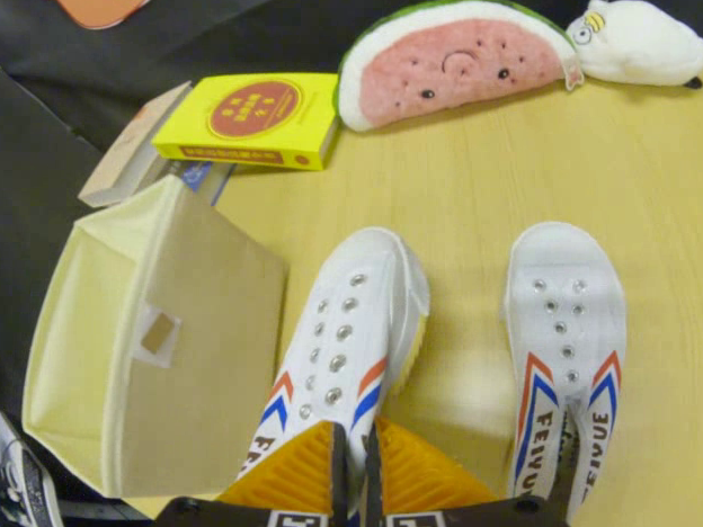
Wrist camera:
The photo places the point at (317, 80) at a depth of 18.2 inches.
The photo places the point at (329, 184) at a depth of 16.5 inches.
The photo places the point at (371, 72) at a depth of 13.7 inches.
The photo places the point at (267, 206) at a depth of 17.2 inches.
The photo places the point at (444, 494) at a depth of 3.1 inches.
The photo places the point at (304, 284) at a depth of 14.1 inches.
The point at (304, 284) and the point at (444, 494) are 11.6 inches apart.
